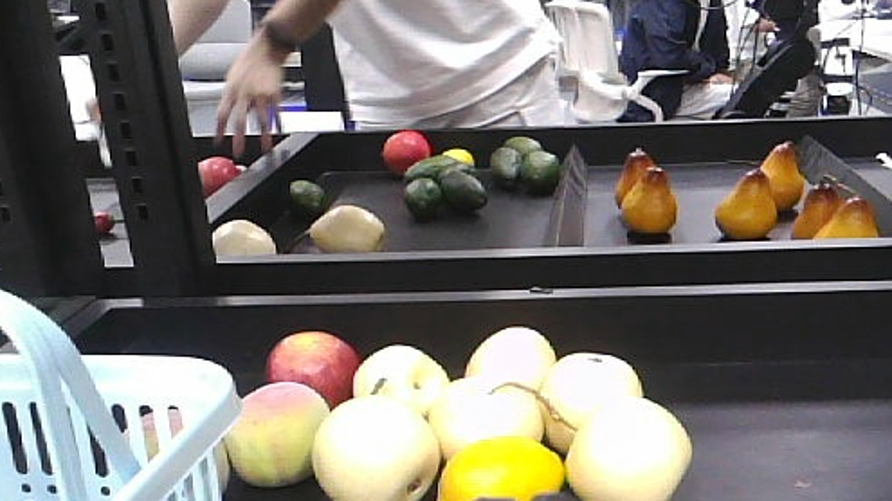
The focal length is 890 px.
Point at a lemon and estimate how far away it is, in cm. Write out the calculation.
Position in the image: (514, 467)
Edge pixels: (437, 484), (562, 480)
Size in the image = sqrt((562 - 437)^2 + (484 - 480)^2) = 125 px
Actual size ≈ 8.2 cm
Distance = focal length * actual size / size in the image = 890 * 8.2 / 125 = 58.4 cm
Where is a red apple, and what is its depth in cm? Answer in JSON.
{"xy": [318, 359], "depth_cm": 72.7}
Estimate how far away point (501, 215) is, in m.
1.327
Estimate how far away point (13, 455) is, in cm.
52.6
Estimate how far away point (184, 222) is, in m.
0.860
